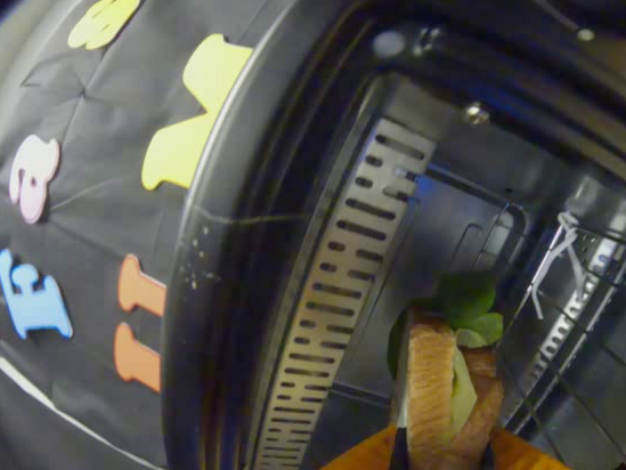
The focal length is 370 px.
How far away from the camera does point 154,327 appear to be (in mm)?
727

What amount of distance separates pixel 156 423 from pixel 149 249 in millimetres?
483

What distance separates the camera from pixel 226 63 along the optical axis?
60.9 cm

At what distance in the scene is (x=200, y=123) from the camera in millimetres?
640

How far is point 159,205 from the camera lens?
689 mm

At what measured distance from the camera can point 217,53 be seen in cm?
61.5

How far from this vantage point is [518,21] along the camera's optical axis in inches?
1.74

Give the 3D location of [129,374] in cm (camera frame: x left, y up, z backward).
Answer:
(48.1, -34.2, -77.7)

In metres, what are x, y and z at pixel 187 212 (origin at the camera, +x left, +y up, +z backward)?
(0.025, 0.006, -0.071)

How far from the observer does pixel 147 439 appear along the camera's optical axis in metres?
0.778

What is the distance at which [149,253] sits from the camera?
2.319 ft
